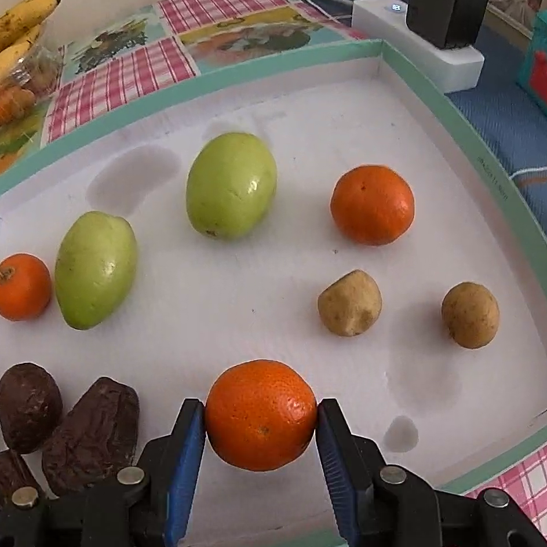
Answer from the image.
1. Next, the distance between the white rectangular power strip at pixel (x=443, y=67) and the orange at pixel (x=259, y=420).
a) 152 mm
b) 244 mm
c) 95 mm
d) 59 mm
b
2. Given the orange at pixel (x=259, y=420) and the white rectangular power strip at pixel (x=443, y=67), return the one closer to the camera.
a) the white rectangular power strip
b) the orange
b
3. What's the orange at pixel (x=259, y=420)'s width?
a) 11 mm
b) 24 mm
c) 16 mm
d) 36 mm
d
